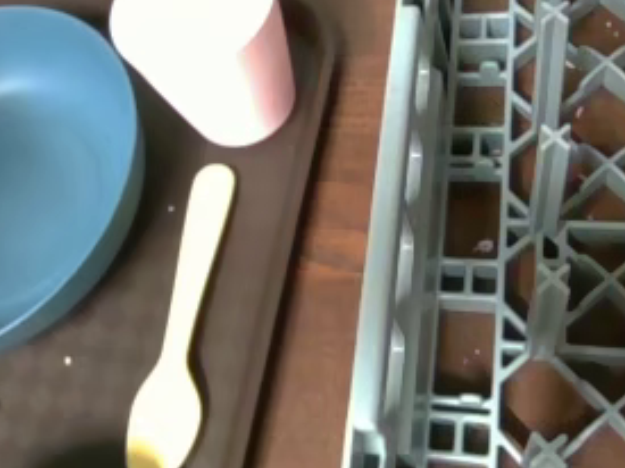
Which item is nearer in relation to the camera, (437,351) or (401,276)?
(401,276)

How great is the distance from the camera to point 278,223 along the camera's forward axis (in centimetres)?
36.6

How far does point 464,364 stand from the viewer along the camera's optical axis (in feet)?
1.046

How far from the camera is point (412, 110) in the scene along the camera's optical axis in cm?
27.0

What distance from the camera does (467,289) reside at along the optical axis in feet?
1.041

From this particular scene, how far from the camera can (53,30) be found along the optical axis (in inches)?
15.79

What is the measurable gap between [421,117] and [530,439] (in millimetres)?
130

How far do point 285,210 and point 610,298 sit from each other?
155mm

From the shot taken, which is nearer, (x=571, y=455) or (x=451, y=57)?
(x=571, y=455)

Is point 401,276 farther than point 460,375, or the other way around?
point 460,375

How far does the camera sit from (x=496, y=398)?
0.971ft

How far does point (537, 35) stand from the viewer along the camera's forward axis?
0.933ft

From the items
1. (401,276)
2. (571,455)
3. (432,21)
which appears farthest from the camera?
(432,21)

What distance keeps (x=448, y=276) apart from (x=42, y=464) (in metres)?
0.208

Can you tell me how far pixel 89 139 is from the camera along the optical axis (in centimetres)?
41.1

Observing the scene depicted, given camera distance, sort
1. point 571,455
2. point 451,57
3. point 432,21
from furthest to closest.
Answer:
point 451,57, point 432,21, point 571,455

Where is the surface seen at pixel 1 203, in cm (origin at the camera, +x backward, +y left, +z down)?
(-40.8, 17.3, -1.7)

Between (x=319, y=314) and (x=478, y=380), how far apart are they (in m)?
0.078

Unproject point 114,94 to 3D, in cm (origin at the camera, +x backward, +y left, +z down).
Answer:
(-38.6, 10.3, -7.3)

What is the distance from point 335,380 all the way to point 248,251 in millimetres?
79

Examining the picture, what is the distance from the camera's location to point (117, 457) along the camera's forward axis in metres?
0.335

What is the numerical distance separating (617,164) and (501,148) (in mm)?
52

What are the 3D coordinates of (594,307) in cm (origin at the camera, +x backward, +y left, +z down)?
(-30.7, -11.8, 3.1)
